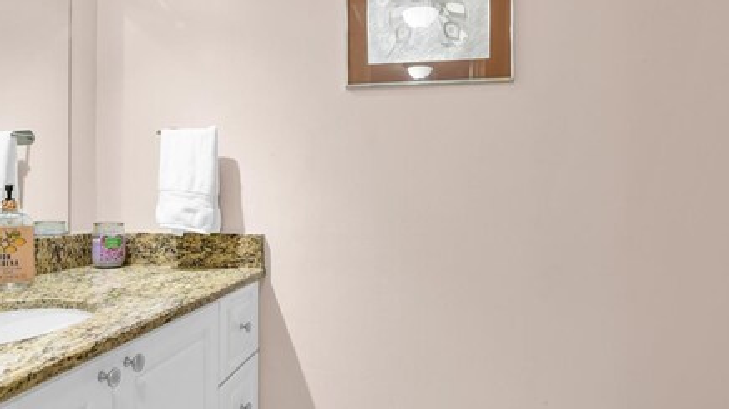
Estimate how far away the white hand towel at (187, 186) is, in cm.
162.3
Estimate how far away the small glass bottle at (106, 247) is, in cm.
167.6
